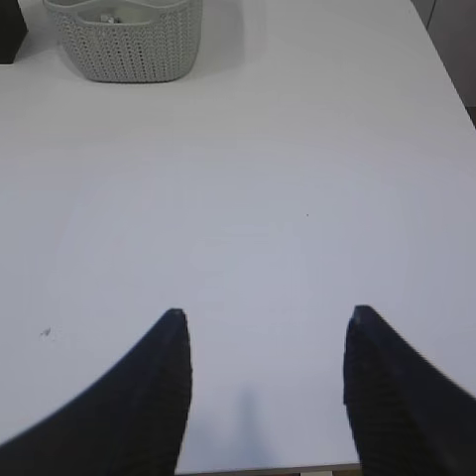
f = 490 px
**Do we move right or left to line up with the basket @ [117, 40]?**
Left!

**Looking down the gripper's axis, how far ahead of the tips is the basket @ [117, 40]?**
About 0.413 metres.

